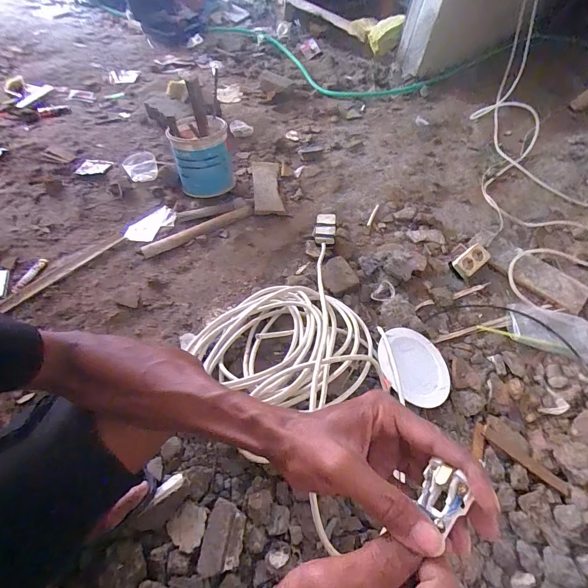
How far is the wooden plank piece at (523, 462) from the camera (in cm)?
67.1
